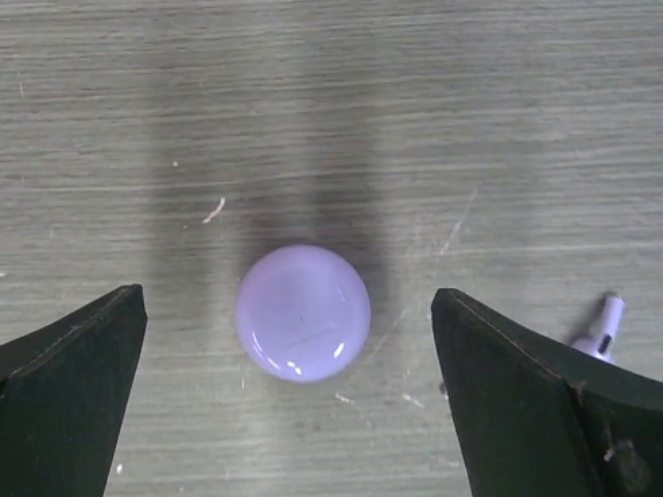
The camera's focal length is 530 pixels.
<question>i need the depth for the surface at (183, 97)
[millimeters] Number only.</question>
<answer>192</answer>
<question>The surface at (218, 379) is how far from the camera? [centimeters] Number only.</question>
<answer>20.7</answer>
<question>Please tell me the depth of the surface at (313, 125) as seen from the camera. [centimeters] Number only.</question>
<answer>19.6</answer>
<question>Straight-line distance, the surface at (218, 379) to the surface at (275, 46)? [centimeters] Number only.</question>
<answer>12.9</answer>
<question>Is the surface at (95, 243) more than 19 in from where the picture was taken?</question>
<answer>No</answer>
